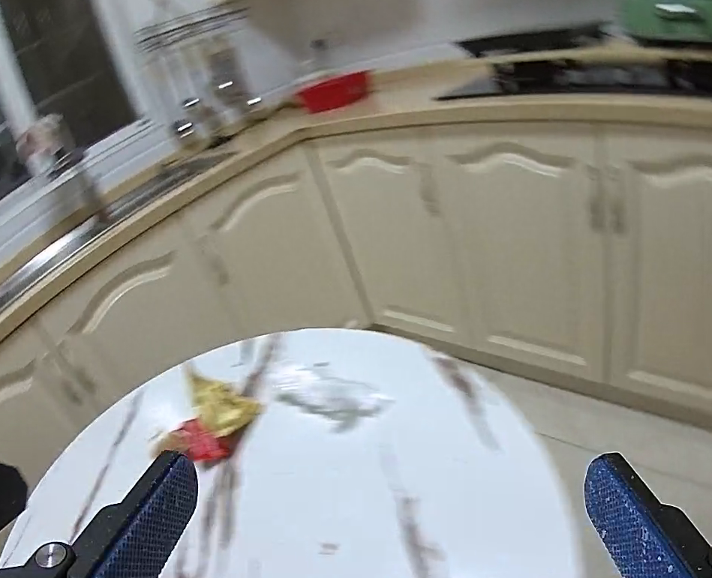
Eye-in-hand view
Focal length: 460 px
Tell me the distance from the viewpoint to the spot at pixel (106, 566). 0.066 meters, roughly.
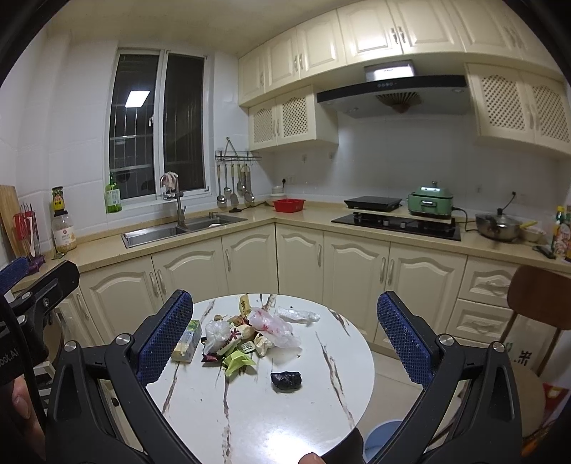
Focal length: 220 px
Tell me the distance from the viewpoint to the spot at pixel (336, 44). 0.993 meters, roughly.
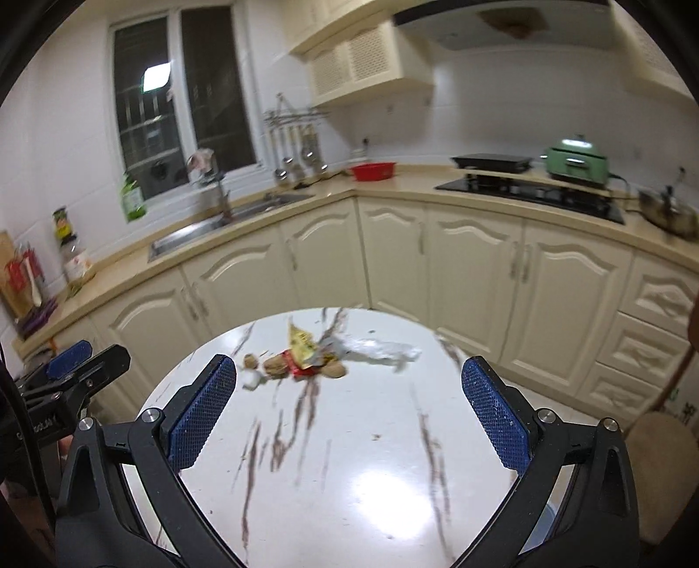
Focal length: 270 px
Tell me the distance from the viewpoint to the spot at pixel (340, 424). 0.309 meters, roughly.
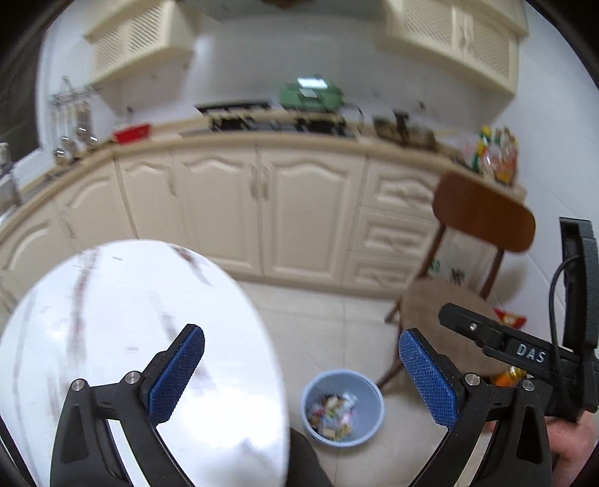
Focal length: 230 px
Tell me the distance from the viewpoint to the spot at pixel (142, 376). 0.074 meters, roughly.
